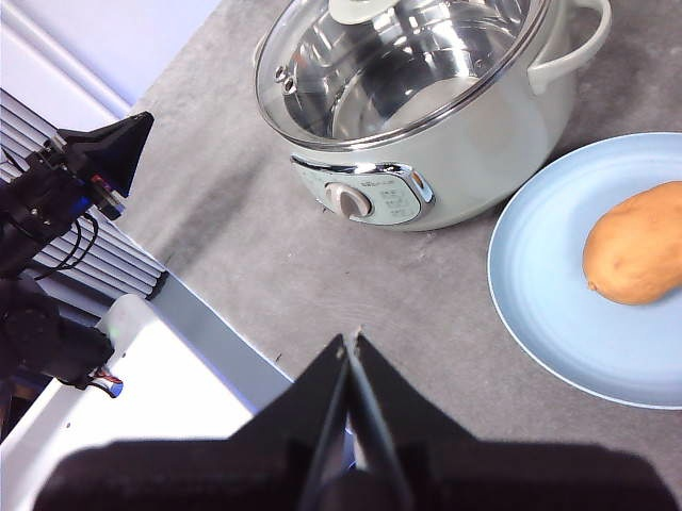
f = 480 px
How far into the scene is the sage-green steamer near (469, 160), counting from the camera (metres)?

approx. 0.339 m

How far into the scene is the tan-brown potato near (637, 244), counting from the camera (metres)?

approx. 0.292 m

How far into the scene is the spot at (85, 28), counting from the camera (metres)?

approx. 1.213 m

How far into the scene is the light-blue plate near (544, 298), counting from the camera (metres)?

approx. 0.354 m

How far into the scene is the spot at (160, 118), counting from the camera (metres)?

approx. 0.738 m

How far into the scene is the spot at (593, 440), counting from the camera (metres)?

approx. 0.305 m

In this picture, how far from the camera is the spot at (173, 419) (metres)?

approx. 0.462 m

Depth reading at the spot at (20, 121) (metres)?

approx. 1.239 m

